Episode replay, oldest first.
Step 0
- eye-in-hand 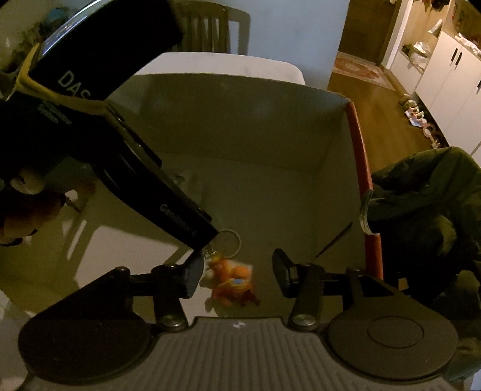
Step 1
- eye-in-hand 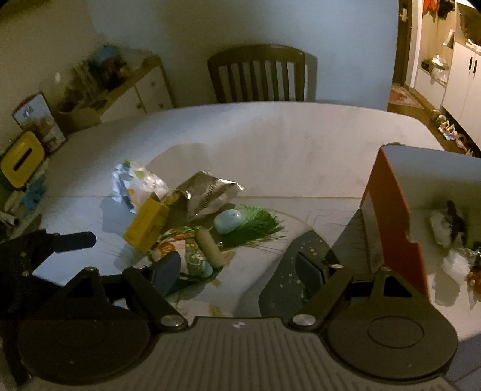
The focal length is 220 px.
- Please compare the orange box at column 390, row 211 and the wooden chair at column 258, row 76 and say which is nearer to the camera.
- The orange box
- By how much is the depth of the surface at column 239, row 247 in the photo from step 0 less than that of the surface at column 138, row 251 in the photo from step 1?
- 9 cm
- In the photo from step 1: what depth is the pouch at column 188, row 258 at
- Approx. 23 cm
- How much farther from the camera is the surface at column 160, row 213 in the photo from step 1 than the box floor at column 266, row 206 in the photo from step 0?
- 6 cm
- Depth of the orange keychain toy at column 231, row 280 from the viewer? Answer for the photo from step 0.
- Approx. 17 cm
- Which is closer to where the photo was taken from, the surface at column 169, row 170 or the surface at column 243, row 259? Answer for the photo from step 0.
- The surface at column 243, row 259
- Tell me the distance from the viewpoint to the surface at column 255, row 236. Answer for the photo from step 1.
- Approx. 28 cm
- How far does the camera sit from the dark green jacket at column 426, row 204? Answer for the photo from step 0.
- Approx. 35 cm
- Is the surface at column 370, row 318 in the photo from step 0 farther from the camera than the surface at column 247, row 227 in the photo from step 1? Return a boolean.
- False
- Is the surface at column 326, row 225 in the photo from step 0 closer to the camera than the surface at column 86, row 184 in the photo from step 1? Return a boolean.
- True
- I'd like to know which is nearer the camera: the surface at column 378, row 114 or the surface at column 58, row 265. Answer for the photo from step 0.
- The surface at column 58, row 265
